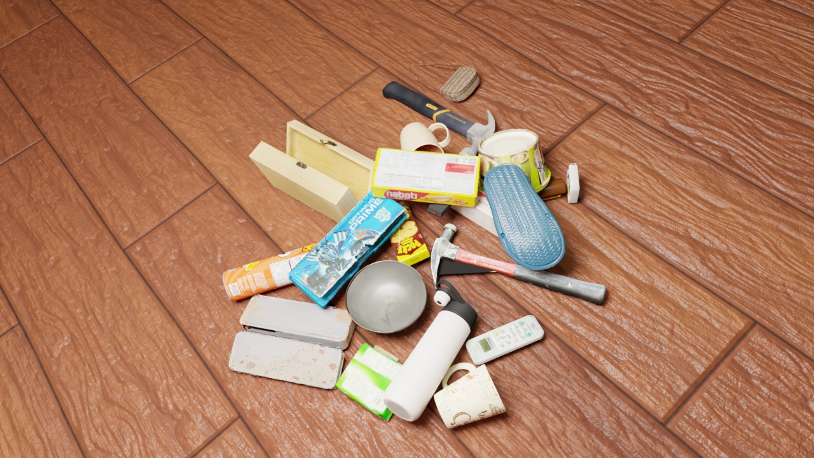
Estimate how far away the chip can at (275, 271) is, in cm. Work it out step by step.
Opposite edges: (223, 275), (316, 245)
Real size parallel to the image plane ≈ 19.2 cm
Apparent size = √((316 - 223)² + (275 - 245)²) = 98 px
Focal length ≈ 580 px
Distance = focal length × real size / apparent size = 580 × 19.2 / 98 = 113.6 cm
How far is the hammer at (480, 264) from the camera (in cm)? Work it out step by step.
Opposite edges: (438, 237), (601, 303)
Real size parallel to the image plane ≈ 32.7 cm
Apparent size = √((601 - 438)² + (303 - 237)²) = 176 px
Distance = focal length × real size / apparent size = 580 × 32.7 / 176 = 107.8 cm
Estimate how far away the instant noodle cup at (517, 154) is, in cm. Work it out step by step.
Opposite edges: (481, 173), (550, 173)
Real size parallel to the image plane ≈ 13.7 cm
Apparent size = 550 - 481 = 69 px
Distance = focal length × real size / apparent size = 580 × 13.7 / 69 = 115.2 cm
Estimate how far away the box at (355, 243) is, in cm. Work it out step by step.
Opposite edges: (392, 199), (306, 294)
Real size parallel to the image plane ≈ 24.1 cm
Apparent size = √((392 - 306)² + (294 - 199)²) = 128 px
Distance = focal length × real size / apparent size = 580 × 24.1 / 128 = 109.2 cm
